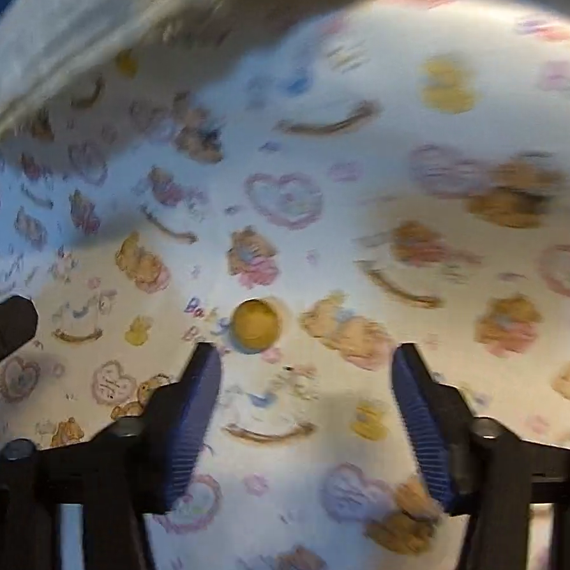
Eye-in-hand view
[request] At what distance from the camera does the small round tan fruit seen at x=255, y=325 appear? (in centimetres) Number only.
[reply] 17.6
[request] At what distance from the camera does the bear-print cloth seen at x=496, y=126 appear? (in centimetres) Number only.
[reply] 10.5
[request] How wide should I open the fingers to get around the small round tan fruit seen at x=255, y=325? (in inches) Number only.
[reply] 1.0
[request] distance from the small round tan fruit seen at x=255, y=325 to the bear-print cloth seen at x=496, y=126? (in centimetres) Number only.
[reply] 12.9
